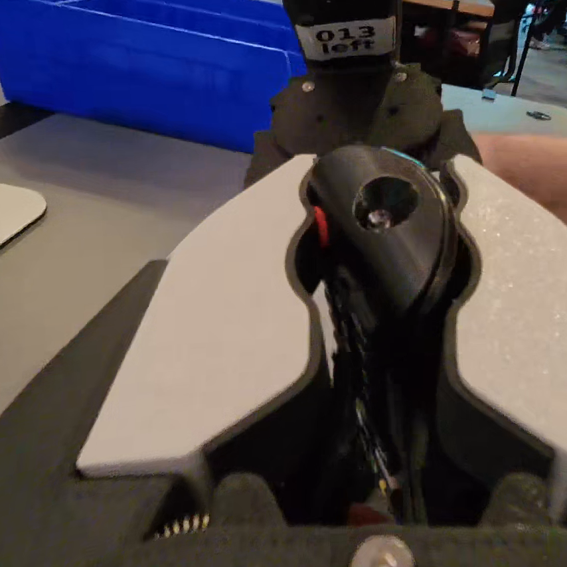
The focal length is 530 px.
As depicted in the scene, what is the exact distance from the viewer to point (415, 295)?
0.284 ft

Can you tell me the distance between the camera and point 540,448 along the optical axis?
0.062m

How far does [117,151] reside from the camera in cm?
47.6

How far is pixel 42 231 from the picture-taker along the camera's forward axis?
37.2 cm

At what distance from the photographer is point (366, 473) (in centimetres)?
20.3

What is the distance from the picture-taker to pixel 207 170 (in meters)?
0.458

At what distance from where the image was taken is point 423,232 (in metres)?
0.088

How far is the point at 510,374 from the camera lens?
0.070 metres

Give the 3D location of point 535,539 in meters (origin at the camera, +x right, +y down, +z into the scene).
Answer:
(0.025, 0.024, 0.052)

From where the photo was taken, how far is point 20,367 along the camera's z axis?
11.14 inches
